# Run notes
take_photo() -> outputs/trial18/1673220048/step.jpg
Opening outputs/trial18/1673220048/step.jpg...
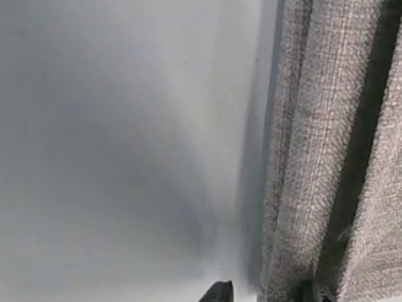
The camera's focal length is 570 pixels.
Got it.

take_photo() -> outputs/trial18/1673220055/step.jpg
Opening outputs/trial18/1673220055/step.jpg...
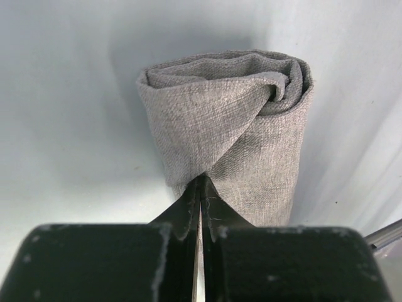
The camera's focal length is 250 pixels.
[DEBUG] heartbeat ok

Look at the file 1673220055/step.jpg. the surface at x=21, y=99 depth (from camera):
8.5 cm
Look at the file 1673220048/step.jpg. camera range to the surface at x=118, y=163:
13.8 cm
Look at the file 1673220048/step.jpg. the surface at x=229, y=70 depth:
13.6 cm
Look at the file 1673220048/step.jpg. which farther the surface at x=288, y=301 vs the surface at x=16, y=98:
The surface at x=288, y=301
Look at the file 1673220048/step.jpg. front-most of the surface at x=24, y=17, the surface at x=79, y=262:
The surface at x=24, y=17
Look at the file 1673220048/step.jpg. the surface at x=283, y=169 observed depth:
14.5 cm
